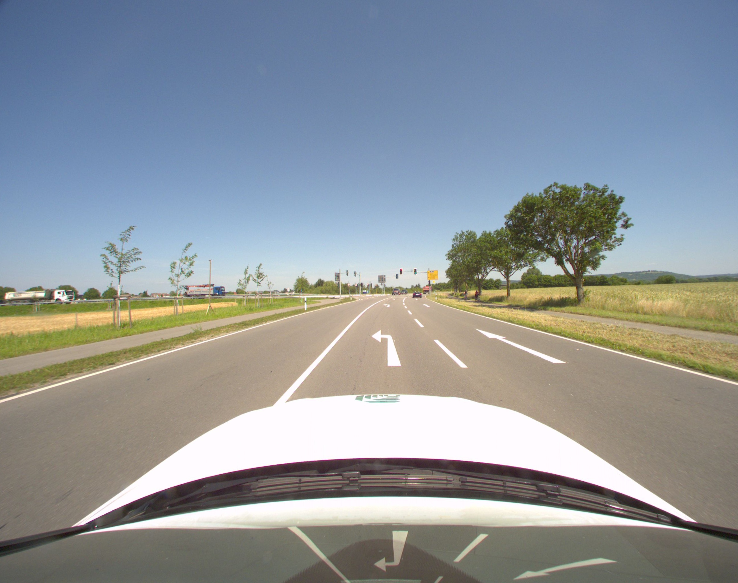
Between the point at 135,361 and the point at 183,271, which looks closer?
the point at 135,361

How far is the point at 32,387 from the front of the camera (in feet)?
15.1

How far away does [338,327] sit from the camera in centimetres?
1152

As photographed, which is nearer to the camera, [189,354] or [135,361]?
[135,361]

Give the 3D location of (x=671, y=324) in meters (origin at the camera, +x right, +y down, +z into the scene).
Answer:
(12.73, 1.45, 11.84)

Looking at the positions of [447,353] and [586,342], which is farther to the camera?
[586,342]

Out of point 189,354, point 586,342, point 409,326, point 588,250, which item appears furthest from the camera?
point 588,250

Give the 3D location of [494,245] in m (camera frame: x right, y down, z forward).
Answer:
(15.02, -5.49, 34.32)

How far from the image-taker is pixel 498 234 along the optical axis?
3408 cm

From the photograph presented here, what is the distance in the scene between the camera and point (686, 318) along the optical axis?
12.9 m

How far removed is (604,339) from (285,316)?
14.7 metres

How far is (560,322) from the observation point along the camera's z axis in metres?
12.6

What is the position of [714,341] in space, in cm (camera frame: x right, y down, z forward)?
(926, 139, 752)

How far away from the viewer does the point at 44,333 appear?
14284mm

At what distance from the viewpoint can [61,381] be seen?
4877 mm

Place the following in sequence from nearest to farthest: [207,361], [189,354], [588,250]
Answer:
[207,361] < [189,354] < [588,250]

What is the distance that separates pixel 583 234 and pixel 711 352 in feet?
64.9

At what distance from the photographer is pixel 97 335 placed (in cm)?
1255

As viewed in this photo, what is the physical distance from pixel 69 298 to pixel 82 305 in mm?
7733

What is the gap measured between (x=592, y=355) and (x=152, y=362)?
32.2ft

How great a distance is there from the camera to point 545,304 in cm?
2528

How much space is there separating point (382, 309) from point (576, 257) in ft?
48.1

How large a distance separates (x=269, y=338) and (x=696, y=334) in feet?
47.6
